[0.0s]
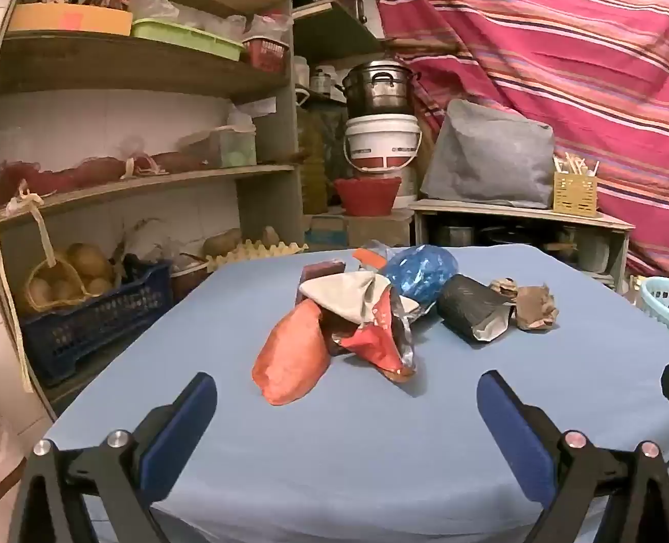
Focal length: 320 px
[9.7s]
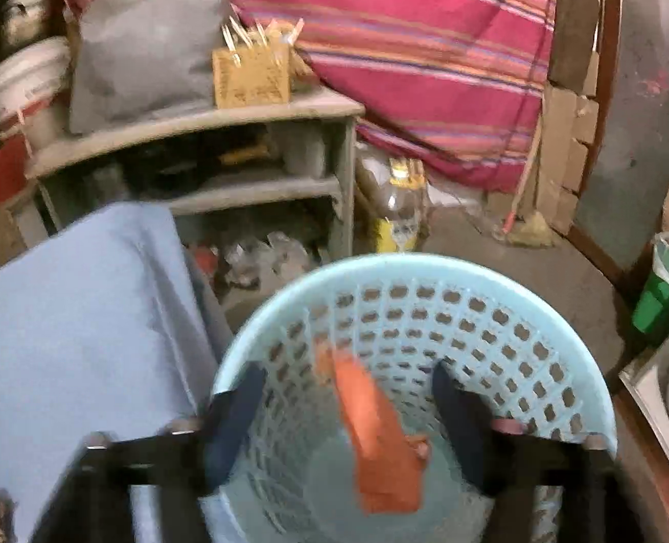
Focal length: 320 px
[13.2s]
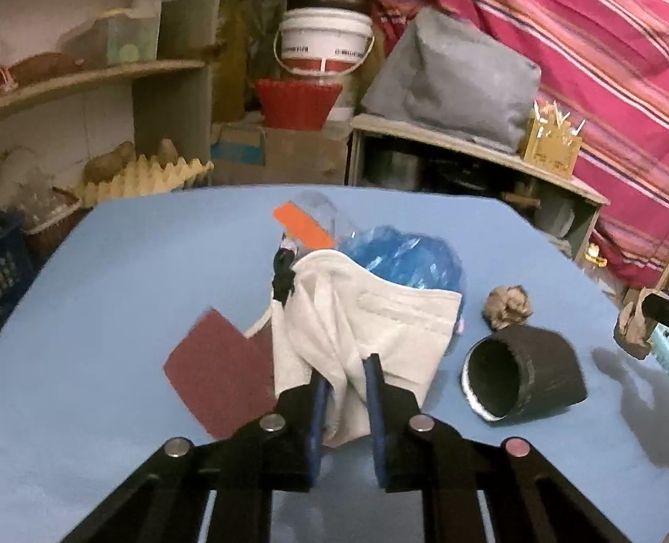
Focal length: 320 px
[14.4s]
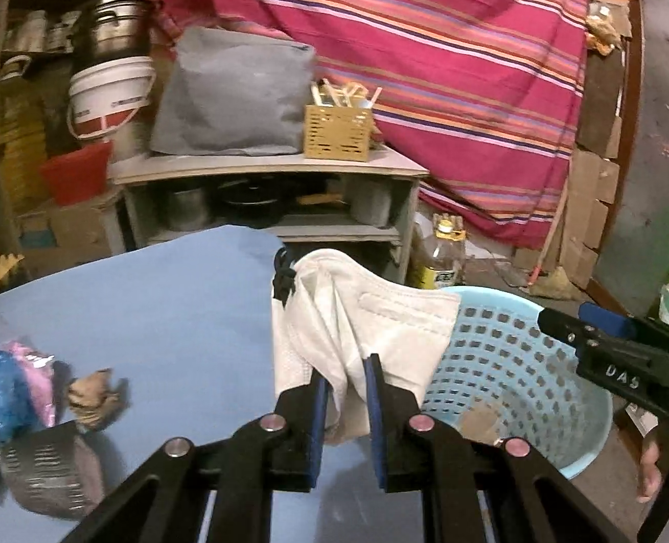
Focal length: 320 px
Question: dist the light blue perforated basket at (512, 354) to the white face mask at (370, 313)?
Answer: ~12.8 inches

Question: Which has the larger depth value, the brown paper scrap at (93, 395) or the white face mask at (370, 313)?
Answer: the brown paper scrap

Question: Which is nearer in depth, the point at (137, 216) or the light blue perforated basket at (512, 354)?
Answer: the light blue perforated basket at (512, 354)

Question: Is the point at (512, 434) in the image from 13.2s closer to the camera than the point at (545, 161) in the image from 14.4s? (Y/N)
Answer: Y

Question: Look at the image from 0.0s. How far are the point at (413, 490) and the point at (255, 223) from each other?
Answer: ~41.4 inches

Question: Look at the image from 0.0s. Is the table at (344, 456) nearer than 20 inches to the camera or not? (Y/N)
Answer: Y

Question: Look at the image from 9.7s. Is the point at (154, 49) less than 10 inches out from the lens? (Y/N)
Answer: N

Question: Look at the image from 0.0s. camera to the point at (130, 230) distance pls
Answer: ~27.9 inches

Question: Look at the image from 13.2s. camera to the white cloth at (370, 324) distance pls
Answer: ~5.3 inches

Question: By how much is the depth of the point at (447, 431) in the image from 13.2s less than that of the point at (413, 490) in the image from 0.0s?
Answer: 3.3 inches

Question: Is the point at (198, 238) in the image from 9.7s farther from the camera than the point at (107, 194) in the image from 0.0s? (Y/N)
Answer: Y

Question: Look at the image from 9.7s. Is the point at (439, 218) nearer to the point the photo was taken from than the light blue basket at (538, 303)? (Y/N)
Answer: N

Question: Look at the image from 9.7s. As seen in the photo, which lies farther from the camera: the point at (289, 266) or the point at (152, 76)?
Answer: the point at (289, 266)

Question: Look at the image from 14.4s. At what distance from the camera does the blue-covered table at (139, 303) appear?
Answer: ~13.0 inches

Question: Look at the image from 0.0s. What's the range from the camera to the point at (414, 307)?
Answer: ~12.0 inches

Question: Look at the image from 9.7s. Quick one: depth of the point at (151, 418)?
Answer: ~5.8 inches

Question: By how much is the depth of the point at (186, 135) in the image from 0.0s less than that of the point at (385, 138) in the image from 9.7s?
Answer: 8.4 inches

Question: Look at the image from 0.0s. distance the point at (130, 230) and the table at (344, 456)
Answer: ~31.3 inches

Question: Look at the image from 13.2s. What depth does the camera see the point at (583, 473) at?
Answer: ~5.3 inches

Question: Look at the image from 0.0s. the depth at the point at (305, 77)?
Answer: ~46.6 inches

